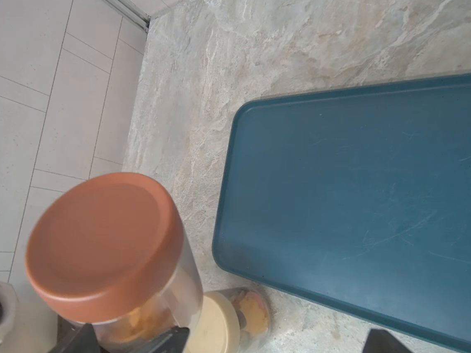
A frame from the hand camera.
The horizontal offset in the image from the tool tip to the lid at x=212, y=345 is 0.021 m left.
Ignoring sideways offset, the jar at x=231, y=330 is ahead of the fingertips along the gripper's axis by 0.159 m.
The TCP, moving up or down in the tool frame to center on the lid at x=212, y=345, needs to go 0.222 m down.
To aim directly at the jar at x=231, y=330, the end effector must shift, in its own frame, down.
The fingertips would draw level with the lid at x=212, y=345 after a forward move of 0.153 m.
